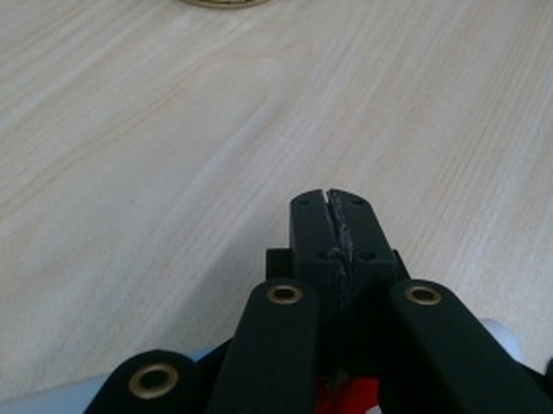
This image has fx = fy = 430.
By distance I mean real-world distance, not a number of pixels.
distance from point (393, 407) to point (534, 41) is roughly 180 mm
distance from point (0, 356) to point (147, 407) is roughly 84 mm
distance from point (526, 51) to point (364, 266) is roughly 158 mm
Looking at point (364, 266) and point (47, 366), the camera sits closer to point (364, 266).
By my estimate, point (147, 407) is 52 mm from the camera.
Looking through the camera, point (393, 407) is about 71 mm away.
The camera depth at point (534, 41) is 181 mm.
